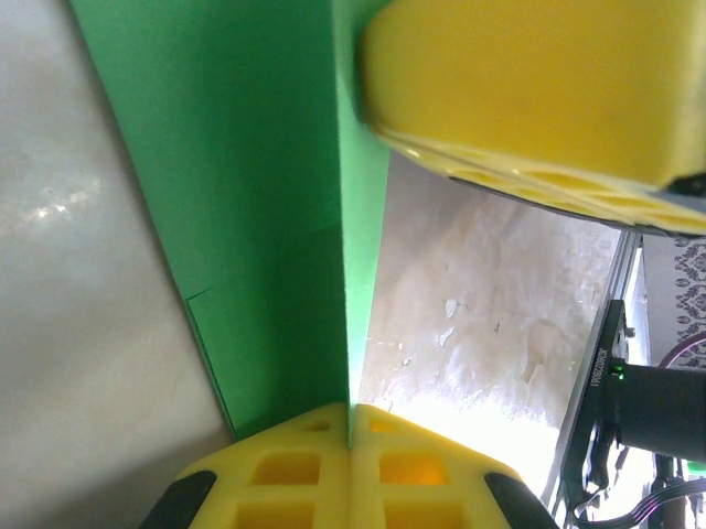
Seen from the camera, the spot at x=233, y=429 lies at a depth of 0.080m.
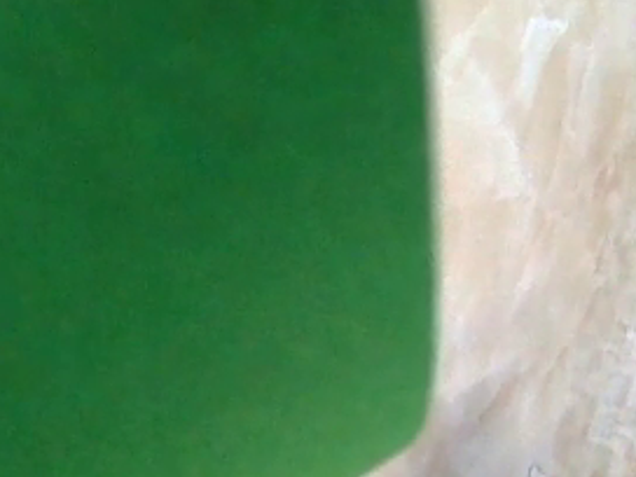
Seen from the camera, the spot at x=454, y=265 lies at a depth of 0.135m.
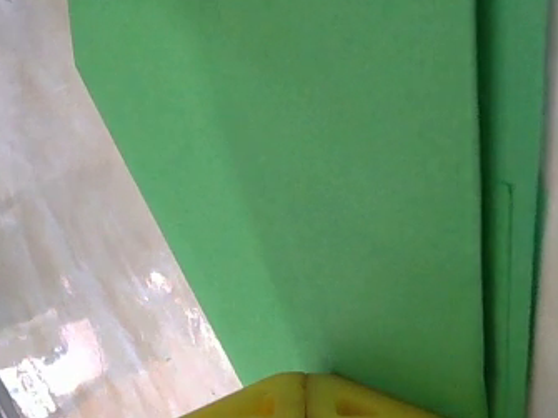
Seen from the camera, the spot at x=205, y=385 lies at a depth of 0.129m.
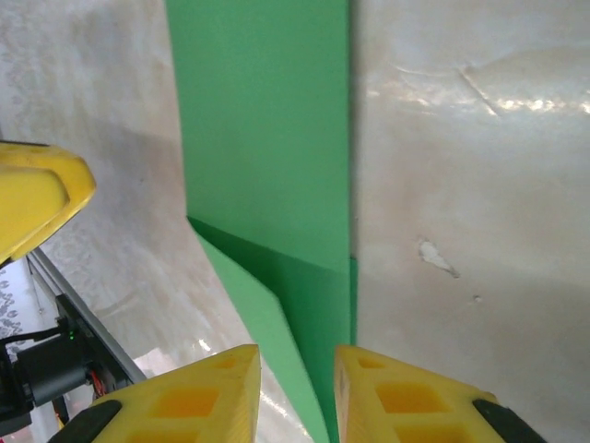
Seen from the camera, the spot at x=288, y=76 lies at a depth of 0.115m.
